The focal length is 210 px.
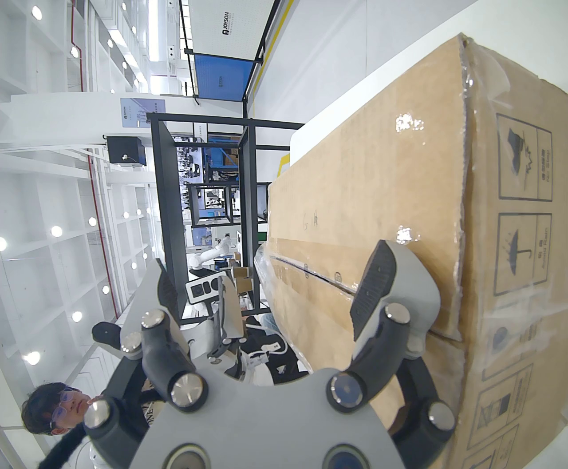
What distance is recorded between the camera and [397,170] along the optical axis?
103mm

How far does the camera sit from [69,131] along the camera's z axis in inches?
104.89

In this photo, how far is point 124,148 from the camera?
292.3 centimetres

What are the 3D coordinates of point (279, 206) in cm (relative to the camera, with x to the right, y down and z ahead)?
(0.4, -3.9, 30.0)

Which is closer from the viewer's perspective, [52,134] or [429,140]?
[429,140]

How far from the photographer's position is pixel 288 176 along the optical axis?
0.26 m

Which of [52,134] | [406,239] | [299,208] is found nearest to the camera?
[406,239]

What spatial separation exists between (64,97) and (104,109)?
503mm

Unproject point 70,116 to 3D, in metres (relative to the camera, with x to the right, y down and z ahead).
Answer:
(-2.709, -1.586, 2.608)

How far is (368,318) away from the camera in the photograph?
80mm

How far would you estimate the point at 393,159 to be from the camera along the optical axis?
0.10 metres

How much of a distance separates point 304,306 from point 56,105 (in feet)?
13.46

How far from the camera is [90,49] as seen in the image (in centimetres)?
319.2

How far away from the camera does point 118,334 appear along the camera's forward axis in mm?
201

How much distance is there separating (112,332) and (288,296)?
184 millimetres

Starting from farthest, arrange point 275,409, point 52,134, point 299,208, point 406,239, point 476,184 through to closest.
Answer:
point 52,134, point 299,208, point 406,239, point 476,184, point 275,409

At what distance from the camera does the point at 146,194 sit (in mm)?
5077

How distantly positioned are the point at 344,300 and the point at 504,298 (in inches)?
3.64

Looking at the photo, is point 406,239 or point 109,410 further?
point 406,239

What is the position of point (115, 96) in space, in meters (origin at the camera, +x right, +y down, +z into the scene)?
(-2.119, -1.847, 2.649)

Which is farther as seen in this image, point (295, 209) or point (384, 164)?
point (295, 209)

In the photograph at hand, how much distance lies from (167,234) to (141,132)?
2.95 meters

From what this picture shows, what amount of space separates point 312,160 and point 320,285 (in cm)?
11.5
